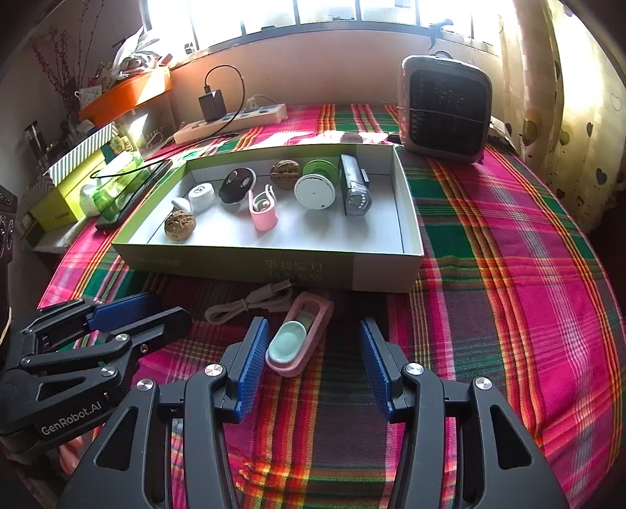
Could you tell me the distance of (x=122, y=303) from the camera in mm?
123

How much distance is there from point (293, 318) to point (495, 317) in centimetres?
13.1

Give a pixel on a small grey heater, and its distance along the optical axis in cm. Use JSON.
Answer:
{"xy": [444, 110], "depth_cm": 19.9}

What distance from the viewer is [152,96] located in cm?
38.3

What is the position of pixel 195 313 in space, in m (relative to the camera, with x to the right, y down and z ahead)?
(-0.080, 0.035, 0.150)

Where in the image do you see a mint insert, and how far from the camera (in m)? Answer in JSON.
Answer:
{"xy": [299, 337], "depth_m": 0.122}

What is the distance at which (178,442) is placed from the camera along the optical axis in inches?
3.68

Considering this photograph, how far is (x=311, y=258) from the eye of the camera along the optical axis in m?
0.128

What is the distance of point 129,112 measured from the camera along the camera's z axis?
358 mm

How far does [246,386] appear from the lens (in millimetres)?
75

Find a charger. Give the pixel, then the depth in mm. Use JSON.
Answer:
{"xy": [212, 105], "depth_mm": 390}

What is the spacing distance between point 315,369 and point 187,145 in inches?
19.47

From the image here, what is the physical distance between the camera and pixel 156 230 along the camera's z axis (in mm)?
214

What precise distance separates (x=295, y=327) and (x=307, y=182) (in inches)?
4.50

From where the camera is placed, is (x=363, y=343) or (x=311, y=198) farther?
(x=311, y=198)

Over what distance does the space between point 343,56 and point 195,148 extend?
1.255ft

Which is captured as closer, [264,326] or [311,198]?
[264,326]

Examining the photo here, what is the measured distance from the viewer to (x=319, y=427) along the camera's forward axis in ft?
0.326

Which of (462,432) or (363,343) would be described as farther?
(363,343)

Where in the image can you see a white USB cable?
(250, 304)

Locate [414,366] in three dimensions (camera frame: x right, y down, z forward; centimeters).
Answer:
(3.8, 3.8, 7.7)

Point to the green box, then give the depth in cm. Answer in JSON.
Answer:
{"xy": [274, 266], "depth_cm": 13.9}
